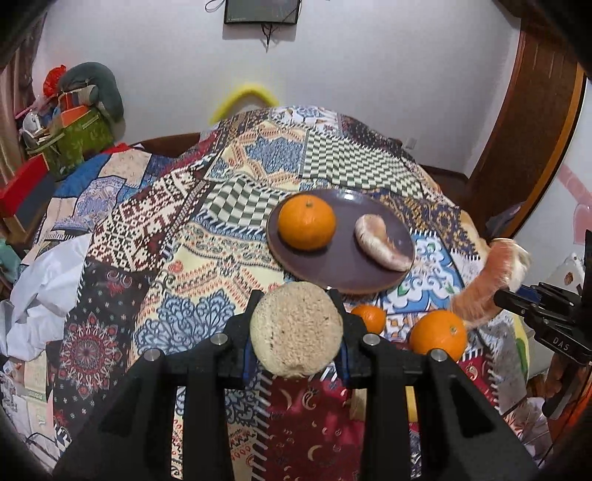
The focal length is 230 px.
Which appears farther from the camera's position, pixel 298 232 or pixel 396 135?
pixel 396 135

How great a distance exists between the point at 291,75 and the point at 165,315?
139.0 cm

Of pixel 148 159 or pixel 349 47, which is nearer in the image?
pixel 148 159

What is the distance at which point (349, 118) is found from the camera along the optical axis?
60.7 cm

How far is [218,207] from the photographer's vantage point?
281 millimetres

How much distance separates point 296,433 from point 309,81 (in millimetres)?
1498

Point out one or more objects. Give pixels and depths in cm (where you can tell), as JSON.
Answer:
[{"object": "large orange", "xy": [437, 335], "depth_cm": 16.2}, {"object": "dark plate", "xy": [333, 272], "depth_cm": 24.8}, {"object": "peeled pomelo segment", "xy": [383, 246], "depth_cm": 25.0}, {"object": "small mandarin", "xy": [369, 317]}, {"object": "patchwork cloth", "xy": [155, 237], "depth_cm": 25.1}]

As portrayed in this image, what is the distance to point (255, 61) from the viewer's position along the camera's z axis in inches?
39.38

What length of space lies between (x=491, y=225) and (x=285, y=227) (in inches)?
73.17

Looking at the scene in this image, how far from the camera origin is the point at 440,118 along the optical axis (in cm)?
136.5

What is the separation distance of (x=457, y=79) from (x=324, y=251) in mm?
1892

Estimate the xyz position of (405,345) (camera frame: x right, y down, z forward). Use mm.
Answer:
(105, 103, 185)

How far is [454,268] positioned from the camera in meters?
0.268

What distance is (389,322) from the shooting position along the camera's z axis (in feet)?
0.701

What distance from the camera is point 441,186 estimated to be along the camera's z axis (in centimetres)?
168.5

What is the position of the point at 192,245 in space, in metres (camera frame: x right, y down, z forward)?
(-0.116, 0.007, 0.234)

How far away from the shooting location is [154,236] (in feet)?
0.827

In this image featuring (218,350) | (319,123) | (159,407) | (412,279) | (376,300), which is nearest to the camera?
(159,407)
